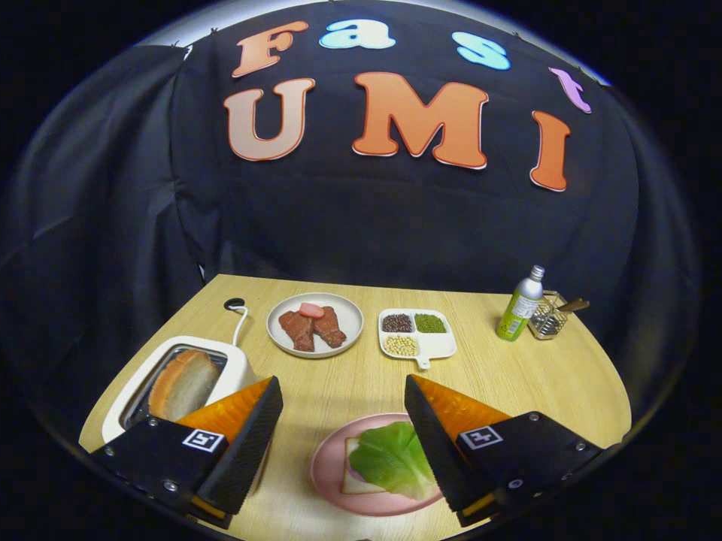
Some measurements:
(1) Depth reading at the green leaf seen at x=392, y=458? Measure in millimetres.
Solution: Relative to the camera, the green leaf seen at x=392, y=458 sits at a depth of 208mm.
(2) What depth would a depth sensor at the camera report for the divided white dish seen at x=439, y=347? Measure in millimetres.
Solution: The camera is separated from the divided white dish seen at x=439, y=347 by 441mm.
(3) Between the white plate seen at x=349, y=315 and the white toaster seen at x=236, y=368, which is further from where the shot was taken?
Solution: Depth comparison of the white toaster seen at x=236, y=368 and the white plate seen at x=349, y=315: the farther is the white plate.
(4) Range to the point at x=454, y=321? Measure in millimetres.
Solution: The distance from the camera to the point at x=454, y=321 is 541mm.
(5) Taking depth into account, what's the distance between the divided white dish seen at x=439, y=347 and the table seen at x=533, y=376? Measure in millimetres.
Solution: The divided white dish seen at x=439, y=347 and the table seen at x=533, y=376 sit about 223mm from each other.
